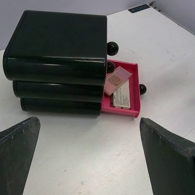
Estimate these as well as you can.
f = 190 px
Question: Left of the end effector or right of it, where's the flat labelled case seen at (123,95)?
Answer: Right.

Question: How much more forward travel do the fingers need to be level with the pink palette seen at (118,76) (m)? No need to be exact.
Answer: 0.31 m.

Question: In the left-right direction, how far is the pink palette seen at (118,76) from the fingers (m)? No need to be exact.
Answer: Right by 0.07 m.

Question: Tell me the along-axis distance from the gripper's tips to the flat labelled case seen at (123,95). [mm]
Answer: 244 mm.

